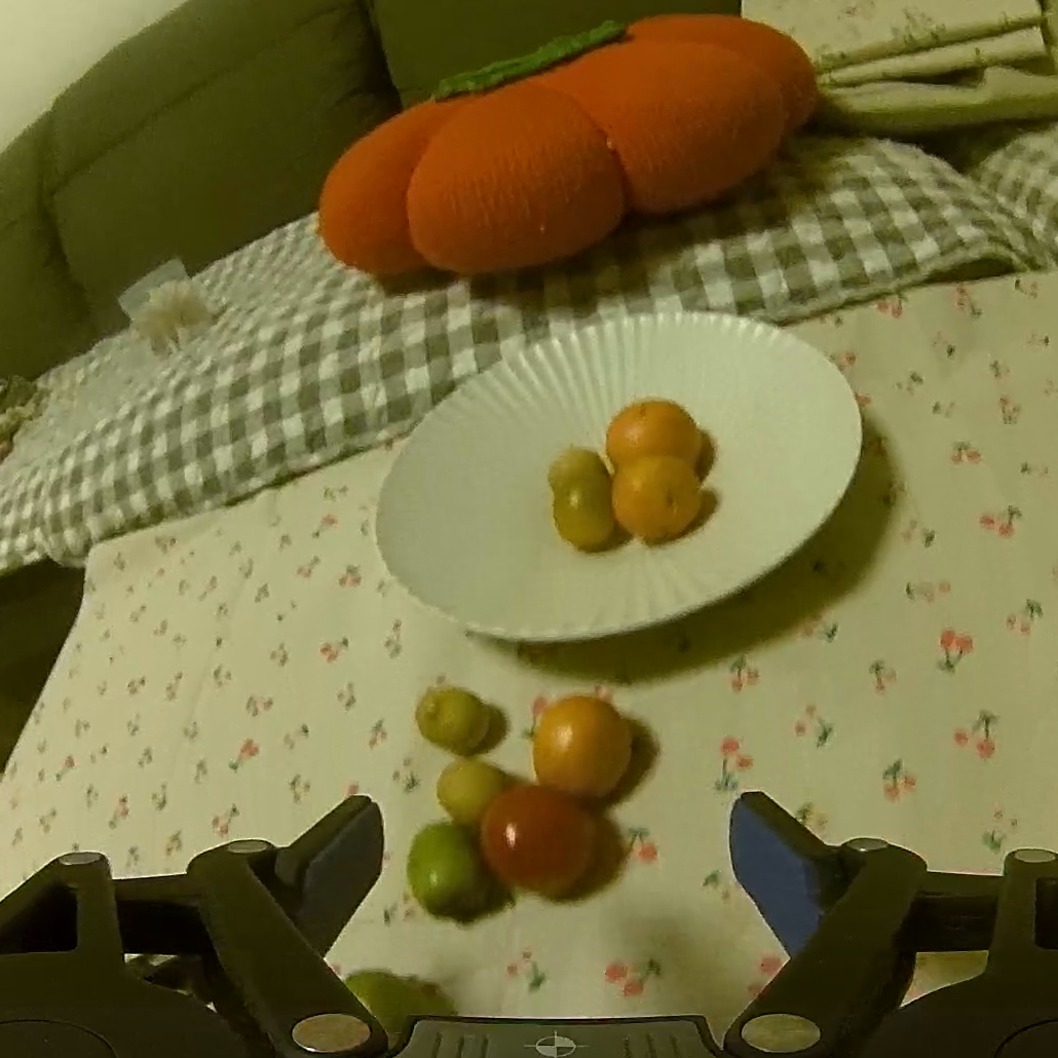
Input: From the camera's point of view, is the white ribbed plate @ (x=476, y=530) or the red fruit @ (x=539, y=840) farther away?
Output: The white ribbed plate lies farther out.
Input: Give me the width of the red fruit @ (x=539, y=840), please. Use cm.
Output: It's about 3.6 cm across.
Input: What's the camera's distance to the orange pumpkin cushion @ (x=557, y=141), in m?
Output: Roughly 0.352 m from the viewpoint.
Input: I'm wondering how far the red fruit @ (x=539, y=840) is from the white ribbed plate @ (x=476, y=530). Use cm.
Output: Close to 15.6 cm.
